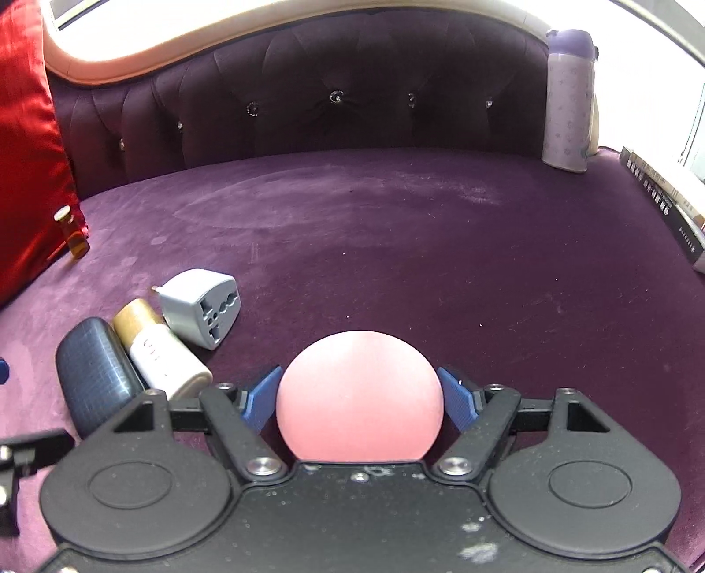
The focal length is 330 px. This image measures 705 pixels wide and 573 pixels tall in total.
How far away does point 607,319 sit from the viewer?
0.574 ft

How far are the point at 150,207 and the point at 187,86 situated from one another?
0.520 feet

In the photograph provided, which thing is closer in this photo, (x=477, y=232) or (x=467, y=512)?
(x=467, y=512)

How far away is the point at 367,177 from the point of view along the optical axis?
28.8 cm

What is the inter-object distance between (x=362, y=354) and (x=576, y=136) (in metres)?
0.371

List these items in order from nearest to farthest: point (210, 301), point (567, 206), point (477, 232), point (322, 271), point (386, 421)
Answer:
point (386, 421) < point (210, 301) < point (322, 271) < point (477, 232) < point (567, 206)

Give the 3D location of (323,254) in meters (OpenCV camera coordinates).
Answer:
(-0.026, -0.027, 0.217)

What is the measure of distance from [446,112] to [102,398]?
417mm

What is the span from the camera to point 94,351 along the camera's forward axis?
0.434ft

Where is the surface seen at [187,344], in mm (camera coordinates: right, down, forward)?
(-100, 28, 168)

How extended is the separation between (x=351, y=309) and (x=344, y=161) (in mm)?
197

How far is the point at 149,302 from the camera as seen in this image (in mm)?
192

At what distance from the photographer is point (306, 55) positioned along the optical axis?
0.937 ft

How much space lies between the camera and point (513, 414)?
77mm

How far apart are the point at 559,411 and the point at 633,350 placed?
15.0 cm

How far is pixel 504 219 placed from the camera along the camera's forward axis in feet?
0.803

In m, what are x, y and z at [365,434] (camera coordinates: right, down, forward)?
(0.001, 0.049, 0.108)

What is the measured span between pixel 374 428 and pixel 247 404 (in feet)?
0.146

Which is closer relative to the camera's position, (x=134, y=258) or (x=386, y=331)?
(x=386, y=331)

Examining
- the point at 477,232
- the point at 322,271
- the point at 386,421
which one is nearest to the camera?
the point at 386,421

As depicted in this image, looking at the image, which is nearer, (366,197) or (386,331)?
(386,331)

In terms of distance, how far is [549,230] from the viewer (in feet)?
0.776

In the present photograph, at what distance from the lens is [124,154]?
32.9cm
